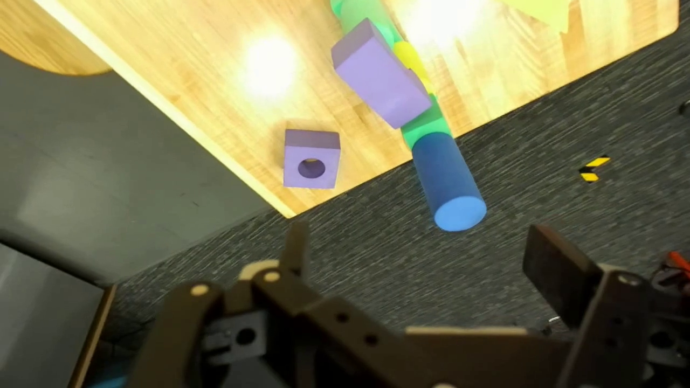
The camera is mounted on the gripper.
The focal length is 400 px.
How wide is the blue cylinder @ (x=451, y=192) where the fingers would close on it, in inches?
1.5 in

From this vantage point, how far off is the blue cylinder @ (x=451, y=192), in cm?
28.4 cm

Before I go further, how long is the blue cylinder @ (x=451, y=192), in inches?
3.3 in

